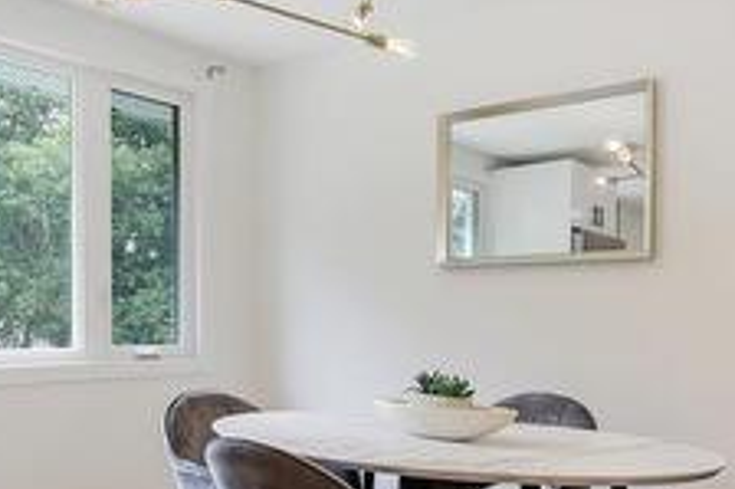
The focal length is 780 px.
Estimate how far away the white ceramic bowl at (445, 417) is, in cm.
209.2
